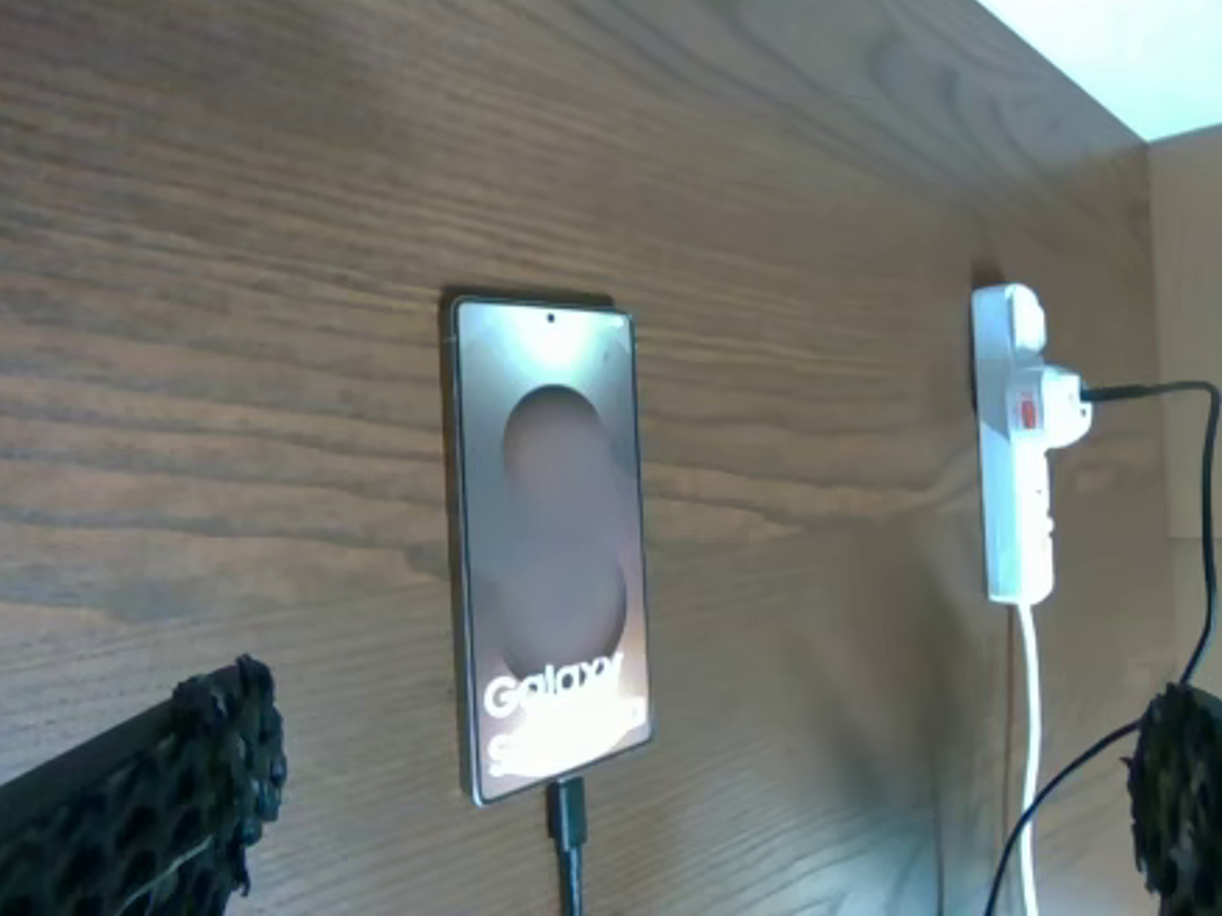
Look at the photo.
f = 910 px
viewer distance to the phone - 309 mm
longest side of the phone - 161 mm
